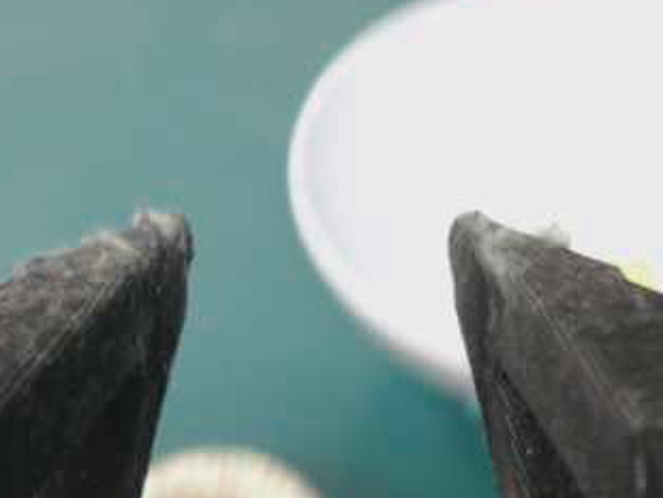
Can you estimate how far point (653, 426) is from the bowl at (634, 116)? No need to be exact.
Answer: 33 centimeters
What is the true 3D distance from point (649, 375) to point (625, 60)? No need to be exact.
Answer: 32 centimeters
Depth to the bowl at (634, 116), please. No need to be exact.
Answer: 41 centimeters
Camera distance of point (319, 477)? No need to be exact.
Answer: 36 centimeters
How far is point (1, 95) from me, looking through this camera? No need to be exact.
Answer: 48 centimeters
I want to know how far point (625, 60) is from the camera. No need to be exact.
Answer: 41 centimeters
Hey, which is nearer the camera, point (649, 375) or point (152, 114)?
Answer: point (649, 375)
